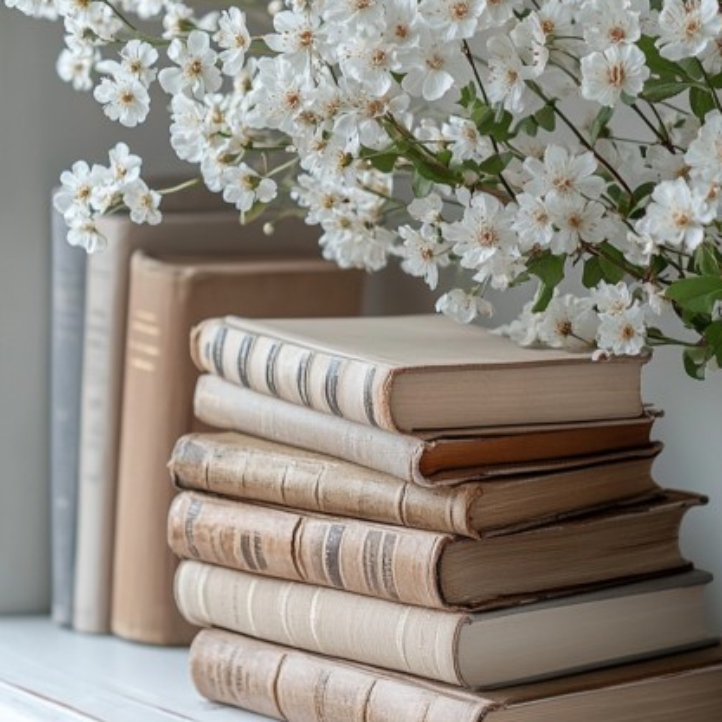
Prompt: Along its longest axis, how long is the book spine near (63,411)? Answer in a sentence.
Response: The actual length of the book spine near (63,411) is close to 0.21 metres.

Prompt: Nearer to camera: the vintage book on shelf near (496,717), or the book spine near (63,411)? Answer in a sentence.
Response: Of the vintage book on shelf near (496,717) and the book spine near (63,411), the lower depth value goes to the vintage book on shelf.

